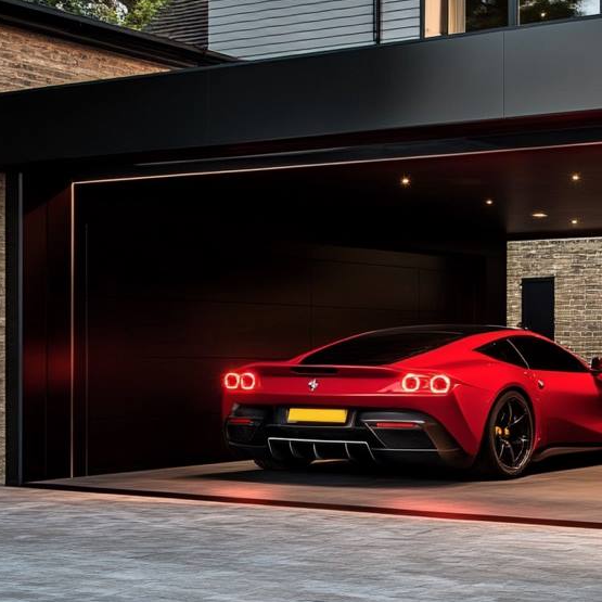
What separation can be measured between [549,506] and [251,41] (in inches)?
414

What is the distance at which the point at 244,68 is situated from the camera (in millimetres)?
10161

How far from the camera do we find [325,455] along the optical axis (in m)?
11.2

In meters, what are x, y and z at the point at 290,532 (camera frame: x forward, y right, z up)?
(8.69, -0.06, -1.42)

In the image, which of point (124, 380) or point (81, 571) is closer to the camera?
point (81, 571)

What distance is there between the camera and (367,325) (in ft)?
54.2

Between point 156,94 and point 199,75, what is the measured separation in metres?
0.42

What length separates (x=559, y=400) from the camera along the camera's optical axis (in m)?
12.2

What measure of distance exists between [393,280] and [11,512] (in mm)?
8125

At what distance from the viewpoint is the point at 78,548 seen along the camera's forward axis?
8.06 metres

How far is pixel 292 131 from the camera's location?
32.5ft

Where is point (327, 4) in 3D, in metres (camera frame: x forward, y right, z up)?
(18.12, 0.34, 3.86)

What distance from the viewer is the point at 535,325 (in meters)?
22.8

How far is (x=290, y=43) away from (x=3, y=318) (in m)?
7.85

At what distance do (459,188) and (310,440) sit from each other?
3.22 m

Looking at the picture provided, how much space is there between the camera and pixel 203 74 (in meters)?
10.4

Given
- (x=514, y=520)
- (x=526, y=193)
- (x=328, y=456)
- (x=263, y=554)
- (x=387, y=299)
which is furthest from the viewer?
(x=387, y=299)

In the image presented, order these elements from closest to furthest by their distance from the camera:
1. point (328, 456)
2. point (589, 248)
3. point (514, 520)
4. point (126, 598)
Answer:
point (126, 598) → point (514, 520) → point (328, 456) → point (589, 248)

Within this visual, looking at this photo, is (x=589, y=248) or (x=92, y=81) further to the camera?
(x=589, y=248)

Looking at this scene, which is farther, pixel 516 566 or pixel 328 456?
pixel 328 456

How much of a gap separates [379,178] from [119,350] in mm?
2807

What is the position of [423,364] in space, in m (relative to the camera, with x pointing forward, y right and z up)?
(10.80, 0.95, -0.49)

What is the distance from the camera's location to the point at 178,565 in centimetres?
744
